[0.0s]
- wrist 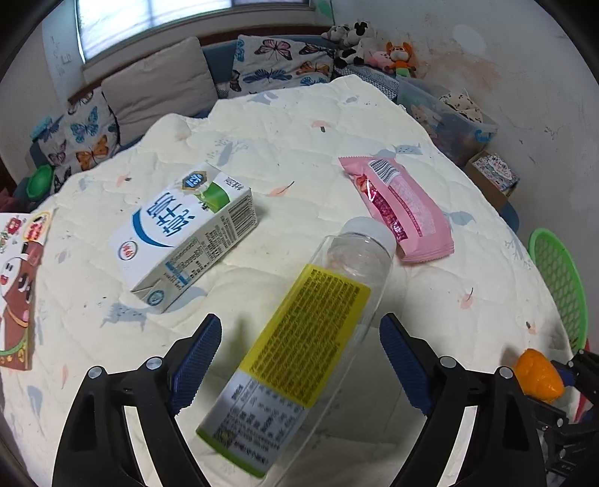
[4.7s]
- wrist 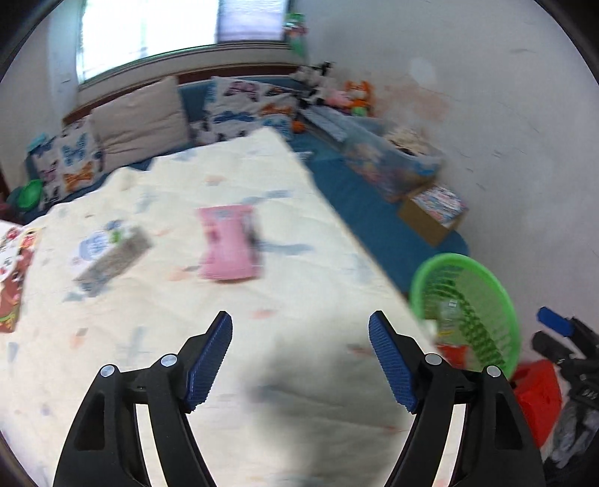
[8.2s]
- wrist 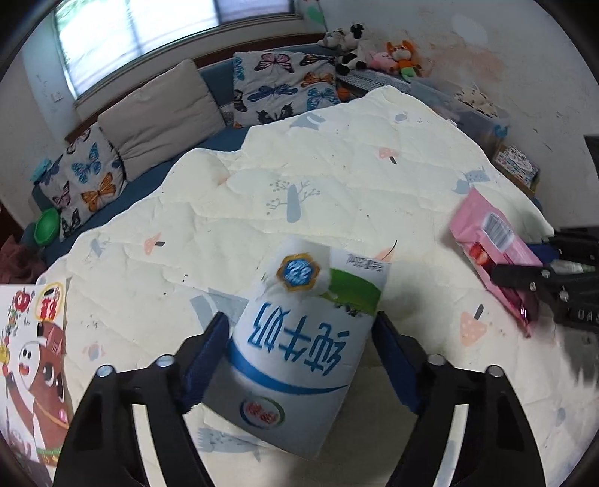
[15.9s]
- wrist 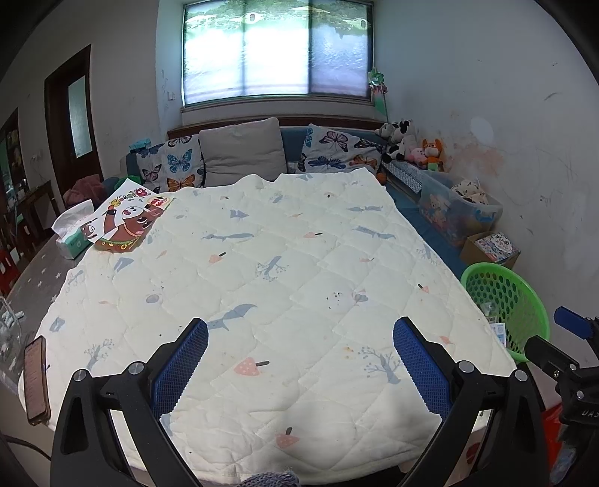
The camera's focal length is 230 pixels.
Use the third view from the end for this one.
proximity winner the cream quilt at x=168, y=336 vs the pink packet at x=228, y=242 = cream quilt
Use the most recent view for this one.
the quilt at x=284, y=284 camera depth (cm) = 32.6
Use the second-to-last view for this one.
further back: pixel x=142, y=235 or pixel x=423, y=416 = pixel x=142, y=235
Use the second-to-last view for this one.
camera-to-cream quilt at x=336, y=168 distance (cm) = 22.6
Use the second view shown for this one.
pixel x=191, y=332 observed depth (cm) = 21.0
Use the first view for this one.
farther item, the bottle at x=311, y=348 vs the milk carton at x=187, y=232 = milk carton
